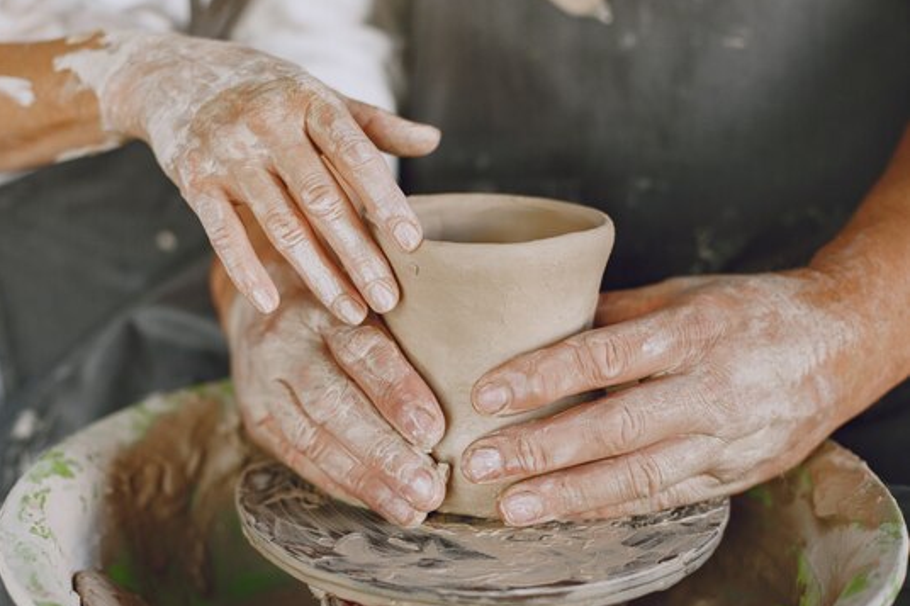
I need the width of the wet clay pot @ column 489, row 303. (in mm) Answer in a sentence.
Width-wise, the wet clay pot @ column 489, row 303 comes in at 94 mm.
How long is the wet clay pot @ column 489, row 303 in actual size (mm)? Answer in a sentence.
In real life, the wet clay pot @ column 489, row 303 is about 137 mm long.
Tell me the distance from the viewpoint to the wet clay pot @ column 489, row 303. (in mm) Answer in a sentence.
The wet clay pot @ column 489, row 303 lies at roughly 748 mm from the camera.
